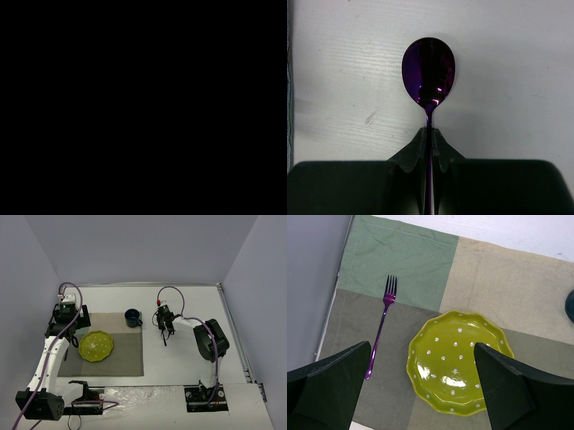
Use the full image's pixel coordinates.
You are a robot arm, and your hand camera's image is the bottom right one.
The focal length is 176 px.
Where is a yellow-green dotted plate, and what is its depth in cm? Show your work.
Position in the image: (457, 367)
Endpoints: (431, 406), (481, 315)
Span in pixels = √((481 - 431)² + (406 - 315)²) = 104 px
Real span ≈ 19.1 cm
Depth = focal length · real span / span in pixels = 176 · 19.1 / 104 = 32.3 cm
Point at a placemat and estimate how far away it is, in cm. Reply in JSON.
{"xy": [413, 264], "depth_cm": 34.7}
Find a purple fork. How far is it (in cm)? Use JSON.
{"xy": [389, 299], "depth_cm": 34.9}
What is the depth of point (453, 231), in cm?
34.6
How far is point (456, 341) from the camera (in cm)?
33.3
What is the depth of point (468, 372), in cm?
33.0
